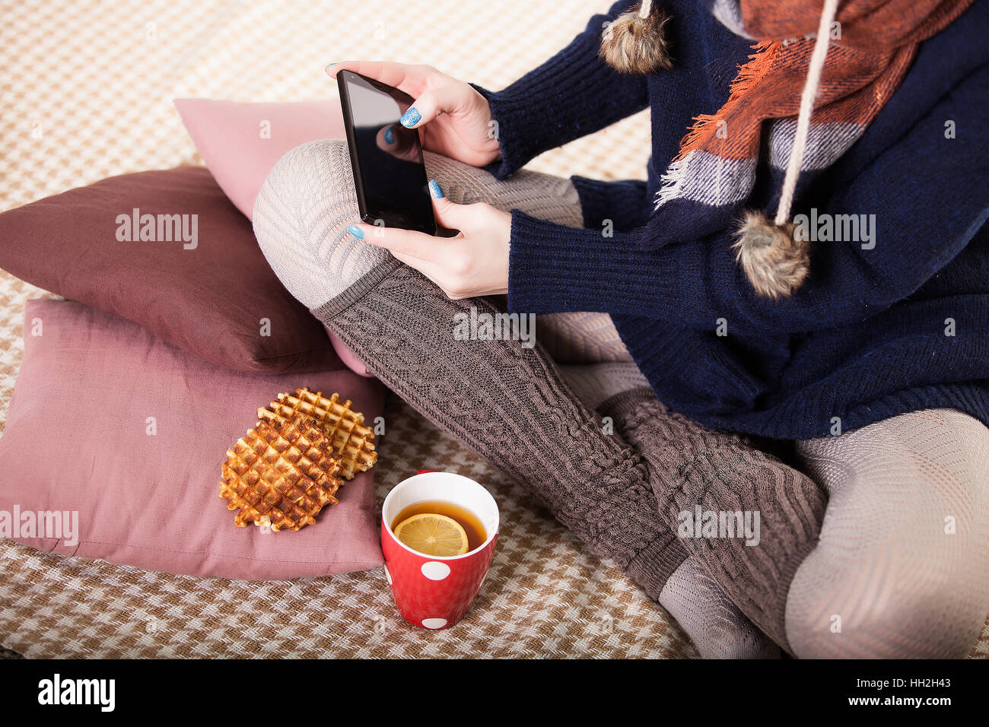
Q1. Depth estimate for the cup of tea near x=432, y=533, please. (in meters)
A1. ~0.728 m

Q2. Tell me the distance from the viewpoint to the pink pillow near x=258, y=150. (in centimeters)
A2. ~90.9 cm

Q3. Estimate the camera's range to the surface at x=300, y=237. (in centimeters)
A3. ~78.1 cm

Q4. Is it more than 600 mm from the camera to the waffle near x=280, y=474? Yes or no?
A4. Yes

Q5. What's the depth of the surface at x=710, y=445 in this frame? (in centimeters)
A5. ~78.5 cm

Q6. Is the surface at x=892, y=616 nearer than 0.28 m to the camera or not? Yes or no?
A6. No

